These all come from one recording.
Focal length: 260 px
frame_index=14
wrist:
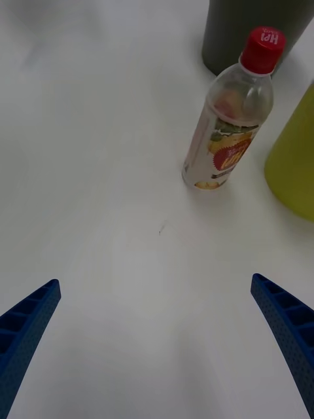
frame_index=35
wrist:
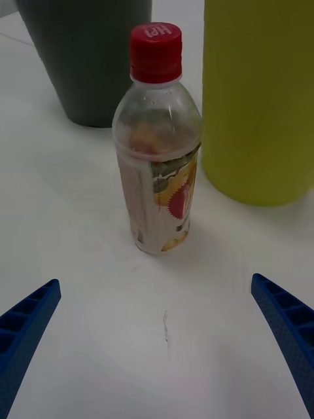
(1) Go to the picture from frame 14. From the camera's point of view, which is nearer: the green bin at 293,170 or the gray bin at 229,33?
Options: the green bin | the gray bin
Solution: the green bin
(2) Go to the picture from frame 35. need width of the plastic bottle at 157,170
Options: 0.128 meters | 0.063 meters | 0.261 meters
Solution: 0.063 meters
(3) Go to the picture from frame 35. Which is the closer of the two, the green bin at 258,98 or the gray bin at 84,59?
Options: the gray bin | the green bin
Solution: the green bin
